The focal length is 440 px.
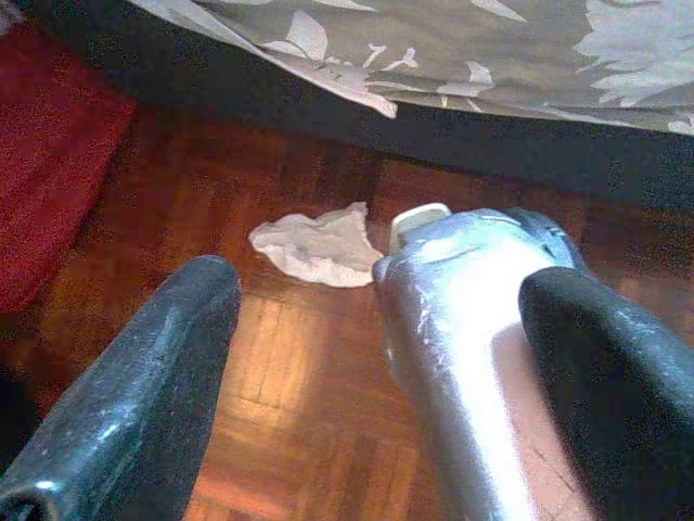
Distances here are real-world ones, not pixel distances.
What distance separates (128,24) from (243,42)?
0.407 feet

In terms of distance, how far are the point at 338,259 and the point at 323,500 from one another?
294 millimetres

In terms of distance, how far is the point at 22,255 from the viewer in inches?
20.05

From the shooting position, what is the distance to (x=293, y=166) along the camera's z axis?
57.4 cm

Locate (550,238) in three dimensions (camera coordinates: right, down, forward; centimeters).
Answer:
(6.5, -0.7, 14.4)

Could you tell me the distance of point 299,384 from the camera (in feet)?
1.806

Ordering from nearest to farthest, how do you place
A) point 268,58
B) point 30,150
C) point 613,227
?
point 268,58
point 30,150
point 613,227

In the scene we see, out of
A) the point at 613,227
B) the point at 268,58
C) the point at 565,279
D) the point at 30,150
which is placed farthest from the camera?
the point at 613,227

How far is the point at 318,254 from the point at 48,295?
1.222 ft

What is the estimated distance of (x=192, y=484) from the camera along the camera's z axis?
0.074 m

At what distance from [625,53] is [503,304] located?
0.740 feet

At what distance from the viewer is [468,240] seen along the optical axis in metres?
0.137

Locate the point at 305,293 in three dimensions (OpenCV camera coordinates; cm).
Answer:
(-5.8, 4.5, 56.2)

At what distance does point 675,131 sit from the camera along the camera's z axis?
1.027 ft

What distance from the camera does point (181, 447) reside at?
67mm

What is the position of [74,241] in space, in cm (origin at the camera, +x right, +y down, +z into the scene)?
(-37.1, -2.3, 58.7)

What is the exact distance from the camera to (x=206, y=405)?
7.9 cm

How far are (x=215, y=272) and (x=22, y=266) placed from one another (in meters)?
0.560

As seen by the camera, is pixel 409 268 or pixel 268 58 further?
pixel 268 58

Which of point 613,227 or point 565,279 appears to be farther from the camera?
point 613,227

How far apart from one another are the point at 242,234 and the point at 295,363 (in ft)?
0.585

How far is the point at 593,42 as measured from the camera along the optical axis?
24.8cm

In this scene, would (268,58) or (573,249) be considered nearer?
(573,249)
